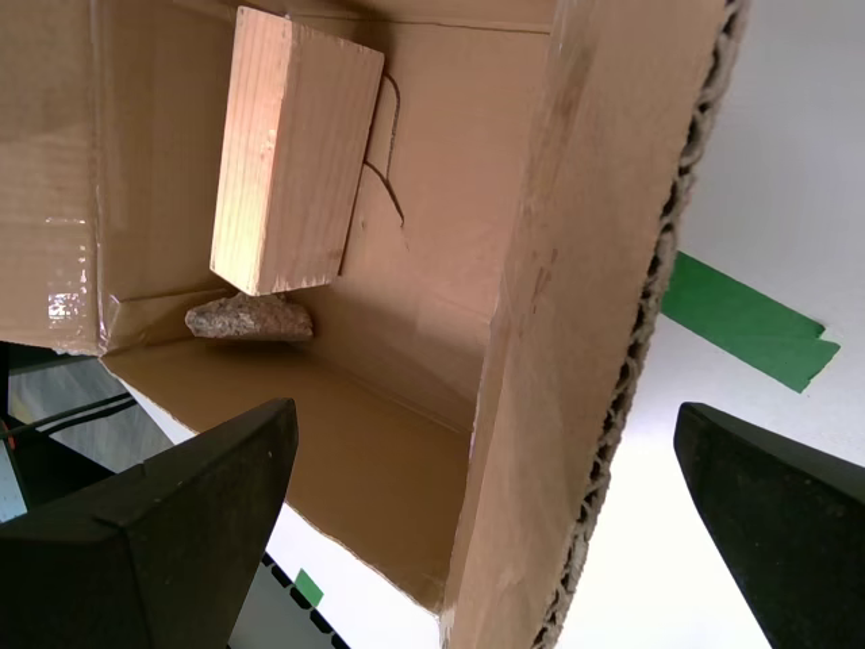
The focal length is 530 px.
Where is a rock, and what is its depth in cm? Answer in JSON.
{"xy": [241, 317], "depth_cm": 29.1}
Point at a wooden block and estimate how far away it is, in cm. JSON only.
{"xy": [304, 84], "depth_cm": 22.5}
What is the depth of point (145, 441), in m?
2.102
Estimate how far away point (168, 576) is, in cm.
6.5
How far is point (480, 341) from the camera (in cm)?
25.9
